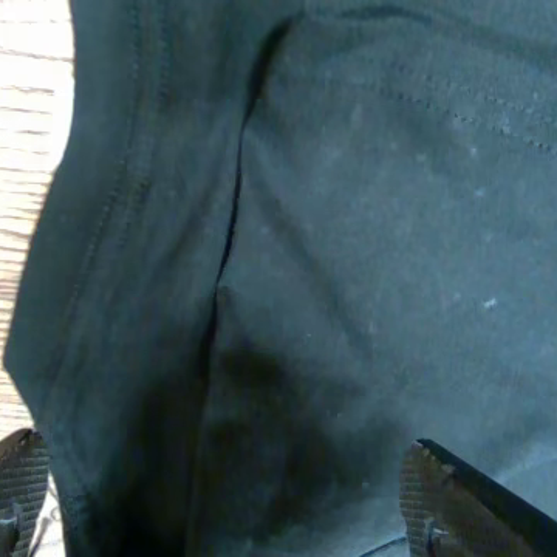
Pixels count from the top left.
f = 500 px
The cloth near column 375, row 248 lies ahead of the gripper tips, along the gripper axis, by 7.7 centimeters.
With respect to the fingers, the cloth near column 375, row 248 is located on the right.
